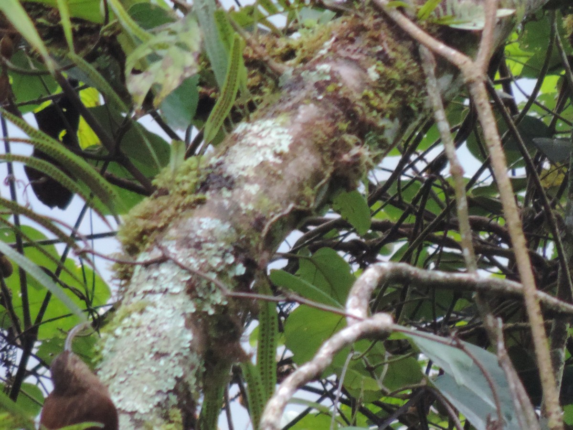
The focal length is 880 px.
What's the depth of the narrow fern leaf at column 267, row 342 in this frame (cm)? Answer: Around 75.7 centimeters
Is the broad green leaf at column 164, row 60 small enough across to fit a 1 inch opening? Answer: No
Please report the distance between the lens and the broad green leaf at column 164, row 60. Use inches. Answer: Around 28.5 inches
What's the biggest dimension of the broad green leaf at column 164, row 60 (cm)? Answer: Around 8.2 centimeters
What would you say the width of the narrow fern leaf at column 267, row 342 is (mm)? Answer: Around 17 millimeters
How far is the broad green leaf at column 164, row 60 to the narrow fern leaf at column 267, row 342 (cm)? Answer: Around 25.3 centimeters
